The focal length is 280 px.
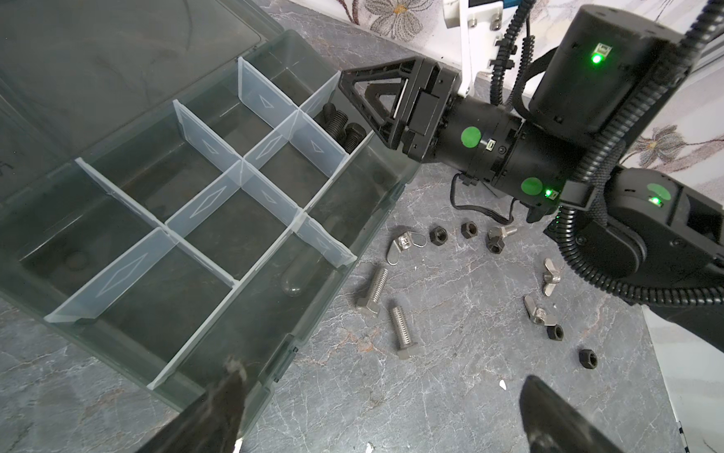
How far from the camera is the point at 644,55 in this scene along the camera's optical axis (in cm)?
13.8

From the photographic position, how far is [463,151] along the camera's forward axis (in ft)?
0.723

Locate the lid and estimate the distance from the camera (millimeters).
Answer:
[105, 48], 271 millimeters

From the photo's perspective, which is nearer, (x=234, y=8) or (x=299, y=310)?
(x=299, y=310)

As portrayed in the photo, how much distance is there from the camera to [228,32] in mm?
322

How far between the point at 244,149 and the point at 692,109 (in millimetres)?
850

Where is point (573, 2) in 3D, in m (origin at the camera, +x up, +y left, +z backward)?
(0.346, -0.349, -0.431)

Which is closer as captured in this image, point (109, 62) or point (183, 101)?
point (183, 101)

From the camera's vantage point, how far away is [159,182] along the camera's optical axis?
0.257 metres

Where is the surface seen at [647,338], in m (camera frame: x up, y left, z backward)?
(-0.203, -0.555, -0.494)

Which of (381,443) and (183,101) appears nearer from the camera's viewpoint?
(183,101)

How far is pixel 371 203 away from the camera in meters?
0.336

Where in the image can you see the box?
(365, 223)

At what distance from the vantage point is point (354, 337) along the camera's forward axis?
287 mm

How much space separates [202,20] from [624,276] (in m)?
0.440

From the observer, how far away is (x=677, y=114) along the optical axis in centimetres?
54.2

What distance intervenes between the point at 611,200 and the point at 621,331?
47.0 cm

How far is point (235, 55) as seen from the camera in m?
0.318

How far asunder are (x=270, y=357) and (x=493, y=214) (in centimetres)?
35.3
